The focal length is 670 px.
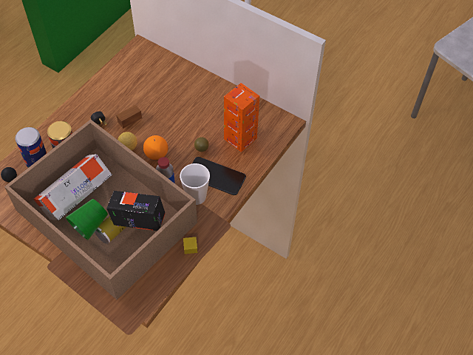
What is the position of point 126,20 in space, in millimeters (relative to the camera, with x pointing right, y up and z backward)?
(-583, 834, -3550)

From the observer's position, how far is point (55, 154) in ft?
5.962

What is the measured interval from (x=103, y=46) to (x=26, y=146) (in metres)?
1.728

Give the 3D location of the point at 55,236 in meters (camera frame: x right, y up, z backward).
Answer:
(-0.463, -0.150, -1.706)

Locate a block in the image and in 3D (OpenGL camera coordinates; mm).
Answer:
(190, 245), at (-122, -178, -1759)

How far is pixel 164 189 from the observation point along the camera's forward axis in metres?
1.805

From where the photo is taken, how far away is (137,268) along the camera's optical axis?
5.528ft

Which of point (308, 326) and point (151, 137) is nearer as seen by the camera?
point (151, 137)

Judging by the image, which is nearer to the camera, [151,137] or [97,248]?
[97,248]

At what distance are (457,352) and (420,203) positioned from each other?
0.669 metres

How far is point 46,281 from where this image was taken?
2.702m

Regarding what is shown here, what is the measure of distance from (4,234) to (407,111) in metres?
1.934

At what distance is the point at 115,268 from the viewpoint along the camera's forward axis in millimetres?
1742

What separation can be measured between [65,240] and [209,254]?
3.863 ft

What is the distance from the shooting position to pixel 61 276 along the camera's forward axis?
172.9cm

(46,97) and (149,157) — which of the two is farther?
(46,97)

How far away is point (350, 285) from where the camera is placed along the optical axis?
2.712 meters

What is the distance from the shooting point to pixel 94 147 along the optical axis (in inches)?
76.70
